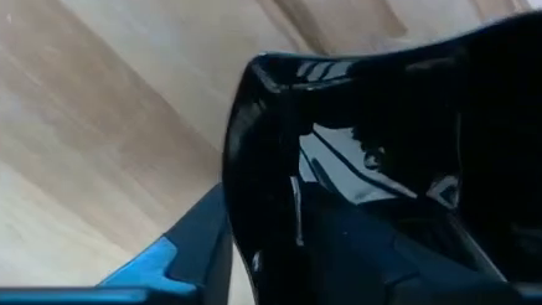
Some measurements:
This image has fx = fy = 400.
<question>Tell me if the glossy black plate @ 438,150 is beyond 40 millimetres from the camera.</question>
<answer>yes</answer>
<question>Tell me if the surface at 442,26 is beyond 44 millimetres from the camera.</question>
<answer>yes</answer>
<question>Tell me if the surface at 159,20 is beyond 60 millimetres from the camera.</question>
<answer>yes</answer>
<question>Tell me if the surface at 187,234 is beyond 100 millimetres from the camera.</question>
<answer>no</answer>
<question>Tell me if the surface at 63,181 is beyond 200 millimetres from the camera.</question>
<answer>no</answer>
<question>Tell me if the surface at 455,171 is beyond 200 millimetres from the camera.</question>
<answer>no</answer>
